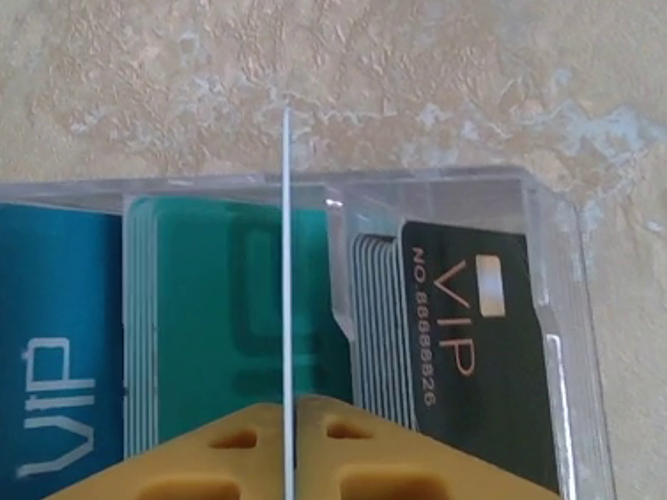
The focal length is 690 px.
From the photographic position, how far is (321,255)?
0.377ft

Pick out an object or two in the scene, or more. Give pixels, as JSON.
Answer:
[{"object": "clear plastic stand", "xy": [575, 288]}, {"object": "single credit card", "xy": [285, 271]}]

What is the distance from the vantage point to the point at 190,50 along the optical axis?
0.174 metres

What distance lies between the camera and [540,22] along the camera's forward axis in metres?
0.167

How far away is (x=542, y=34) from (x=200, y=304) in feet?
0.360

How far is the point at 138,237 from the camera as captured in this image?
0.107 meters

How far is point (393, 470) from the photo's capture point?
0.245 ft

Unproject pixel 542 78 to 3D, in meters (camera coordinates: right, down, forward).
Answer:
(0.050, -0.041, 0.165)

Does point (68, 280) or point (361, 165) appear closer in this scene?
point (68, 280)

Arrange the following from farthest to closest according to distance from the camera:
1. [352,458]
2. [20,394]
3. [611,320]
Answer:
[611,320] → [20,394] → [352,458]

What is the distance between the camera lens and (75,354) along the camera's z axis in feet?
0.363

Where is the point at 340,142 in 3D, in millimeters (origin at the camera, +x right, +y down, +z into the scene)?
(2, -27, 168)

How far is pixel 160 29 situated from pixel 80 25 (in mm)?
23

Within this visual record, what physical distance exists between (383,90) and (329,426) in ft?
0.339

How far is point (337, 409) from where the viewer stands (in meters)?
0.089

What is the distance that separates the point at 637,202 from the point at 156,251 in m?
0.111

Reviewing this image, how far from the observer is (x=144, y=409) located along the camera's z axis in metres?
0.105
